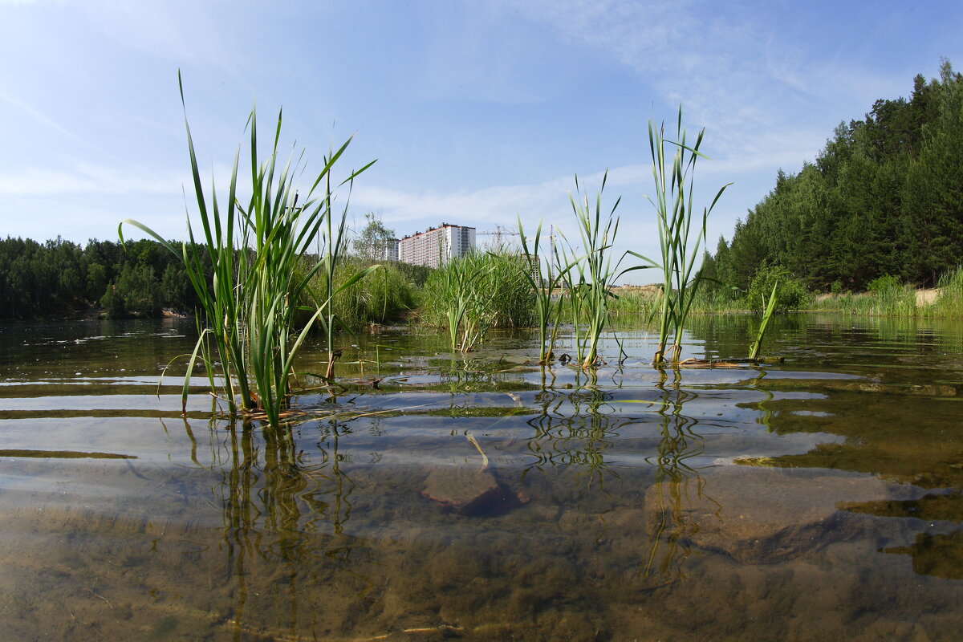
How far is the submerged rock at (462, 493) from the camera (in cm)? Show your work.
Endpoints: (421, 492), (503, 492)
Physical size ≈ 22.2 cm
Size in the image = 503 − 421 = 82 px
Focal length ≈ 540 px
Depth = focal length × physical size ÷ size in the image = 540 × 22.2 ÷ 82 = 146.2 cm
